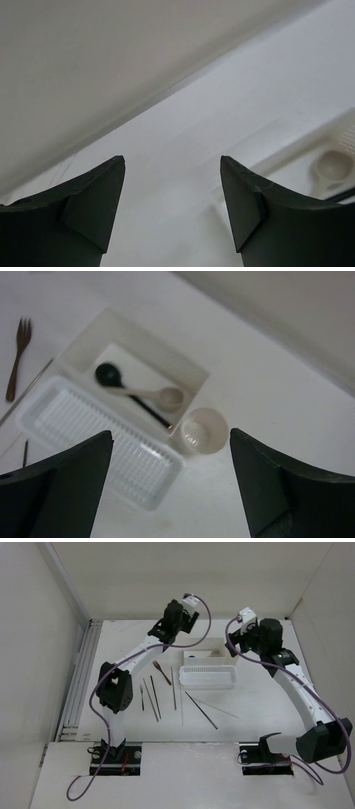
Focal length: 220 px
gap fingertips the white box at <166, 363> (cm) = 26.2
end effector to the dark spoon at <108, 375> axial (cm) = 21.4
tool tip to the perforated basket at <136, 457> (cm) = 25.4
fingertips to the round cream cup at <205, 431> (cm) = 27.4
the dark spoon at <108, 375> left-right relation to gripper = left
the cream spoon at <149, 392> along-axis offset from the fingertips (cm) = 20.8
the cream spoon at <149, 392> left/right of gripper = left
